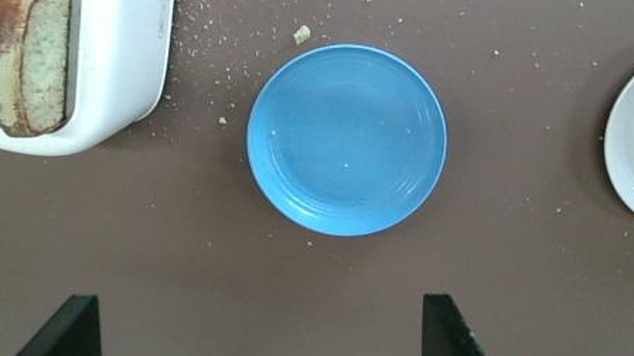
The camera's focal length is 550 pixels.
Seen from the camera, the blue plate @ [347, 129] lies at a depth of 0.562 m.
The true width of the blue plate @ [347, 129] is 0.198 m.
